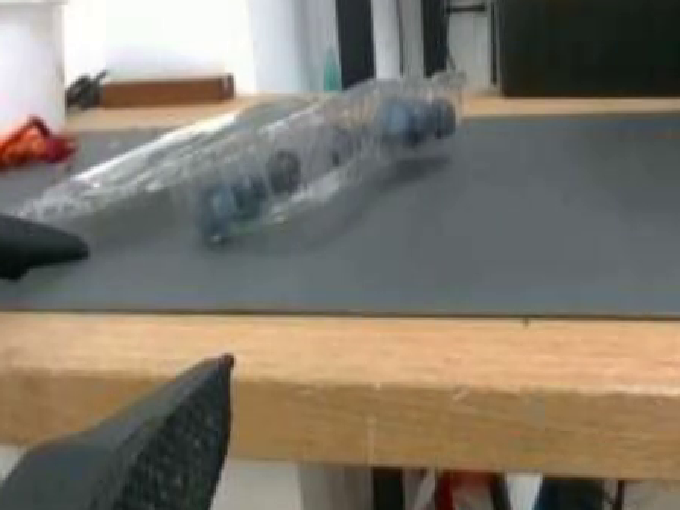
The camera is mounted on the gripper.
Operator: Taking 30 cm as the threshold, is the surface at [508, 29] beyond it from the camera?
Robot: Yes.
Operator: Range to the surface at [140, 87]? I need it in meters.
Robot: 0.974 m.
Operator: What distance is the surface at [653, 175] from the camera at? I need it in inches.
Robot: 15.7 in.
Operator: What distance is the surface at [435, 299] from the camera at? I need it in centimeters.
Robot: 27.7 cm.
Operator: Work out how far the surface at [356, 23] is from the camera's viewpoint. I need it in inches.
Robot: 42.3 in.
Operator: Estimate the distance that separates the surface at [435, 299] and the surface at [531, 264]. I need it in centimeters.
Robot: 4.8 cm.
